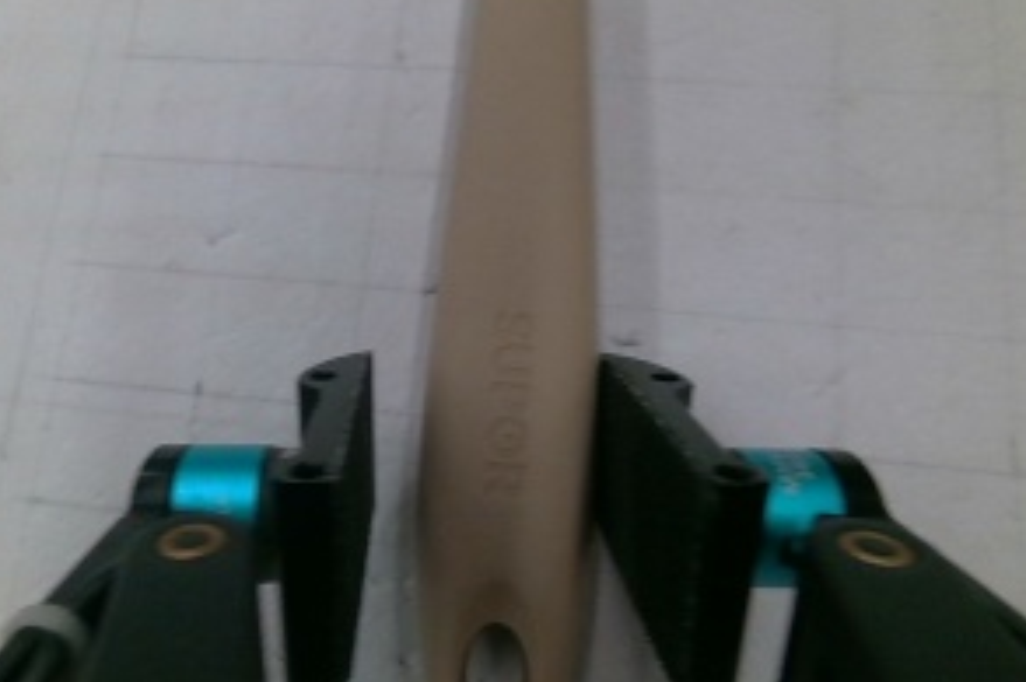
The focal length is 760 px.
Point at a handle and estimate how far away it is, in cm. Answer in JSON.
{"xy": [509, 407], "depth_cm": 8.7}
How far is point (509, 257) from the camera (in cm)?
9.1
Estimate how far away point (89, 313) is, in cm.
12.5
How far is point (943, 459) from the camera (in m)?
0.11
